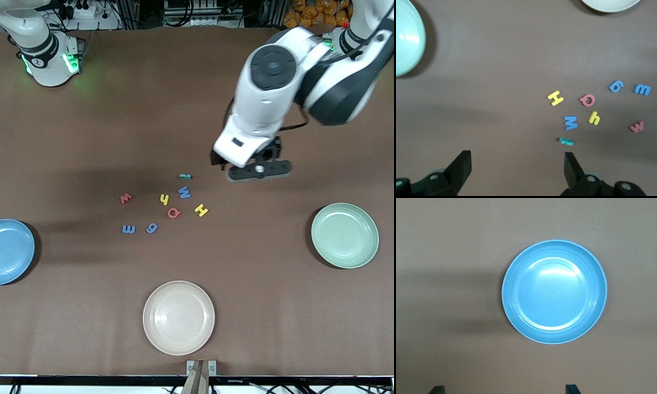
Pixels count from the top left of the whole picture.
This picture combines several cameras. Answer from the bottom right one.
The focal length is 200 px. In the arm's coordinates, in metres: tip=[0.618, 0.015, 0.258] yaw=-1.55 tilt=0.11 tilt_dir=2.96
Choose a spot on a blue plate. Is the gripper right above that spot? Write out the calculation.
Blue plate: pixel (554, 291)
Where the gripper would land: (515, 316)
Offset right in the image ≈ 0.078 m
Offset up in the image ≈ 0.046 m
Image right, in the arm's axes = (cos(yaw), sin(yaw)) = (cos(-1.55), sin(-1.55)) = (0.021, -1.000)
Image up, in the arm's axes = (-sin(yaw), cos(yaw)) = (1.000, 0.021)
Move = offset right * image right + offset up * image up = 0.078 * (0.021, -1.000) + 0.046 * (1.000, 0.021) = (0.048, -0.077) m
Target = tip + move = (0.618, 0.015) + (0.048, -0.077) = (0.666, -0.062) m
Distance to move = sqrt(0.048^2 + (-0.077)^2) = 0.091 m
Lined up (within 0.02 m)? 0.091 >= 0.02, so no
